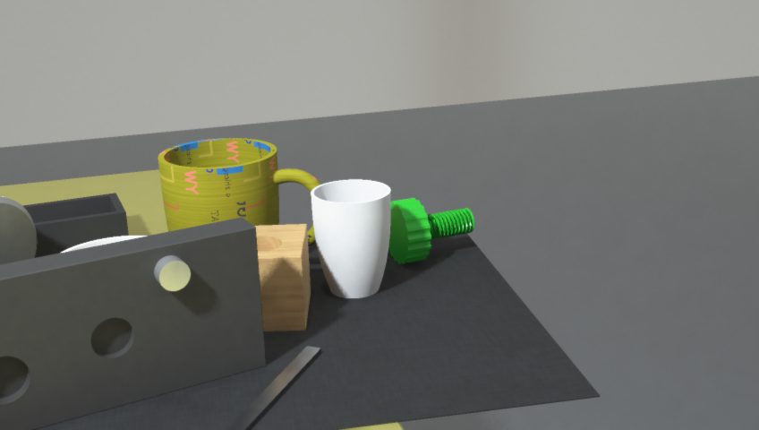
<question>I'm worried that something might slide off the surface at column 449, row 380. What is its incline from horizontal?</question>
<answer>0 deg</answer>
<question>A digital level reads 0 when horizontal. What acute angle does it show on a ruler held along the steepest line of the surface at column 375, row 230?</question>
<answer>87 deg</answer>
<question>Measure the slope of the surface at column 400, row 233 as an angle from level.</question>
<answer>90 deg</answer>
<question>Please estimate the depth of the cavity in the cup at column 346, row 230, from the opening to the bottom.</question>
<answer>0.070 meters</answer>
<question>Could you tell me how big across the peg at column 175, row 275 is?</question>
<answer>0.018 meters</answer>
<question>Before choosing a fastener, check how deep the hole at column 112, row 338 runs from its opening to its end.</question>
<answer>0.006 meters</answer>
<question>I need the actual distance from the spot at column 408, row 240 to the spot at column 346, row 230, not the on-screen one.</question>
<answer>0.074 meters</answer>
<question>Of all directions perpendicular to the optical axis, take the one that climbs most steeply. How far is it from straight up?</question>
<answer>19 deg</answer>
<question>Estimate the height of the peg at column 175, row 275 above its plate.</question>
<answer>0.009 meters</answer>
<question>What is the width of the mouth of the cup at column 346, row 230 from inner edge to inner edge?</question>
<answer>0.051 meters</answer>
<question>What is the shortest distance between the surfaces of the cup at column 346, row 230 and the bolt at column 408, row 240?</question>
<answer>0.023 meters</answer>
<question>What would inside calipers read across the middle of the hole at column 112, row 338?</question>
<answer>0.024 meters</answer>
